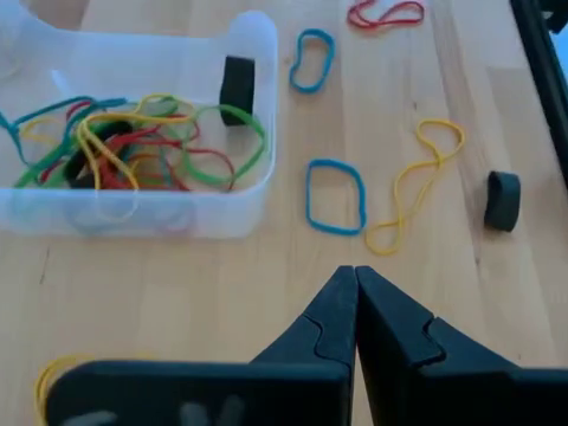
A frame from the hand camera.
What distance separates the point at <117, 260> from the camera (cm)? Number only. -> 26.6
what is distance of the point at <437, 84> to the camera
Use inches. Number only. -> 13.5
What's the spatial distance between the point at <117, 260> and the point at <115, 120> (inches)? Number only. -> 3.9
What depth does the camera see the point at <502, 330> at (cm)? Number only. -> 25.4
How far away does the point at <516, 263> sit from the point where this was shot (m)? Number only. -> 0.275
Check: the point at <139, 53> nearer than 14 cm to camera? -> Nope.
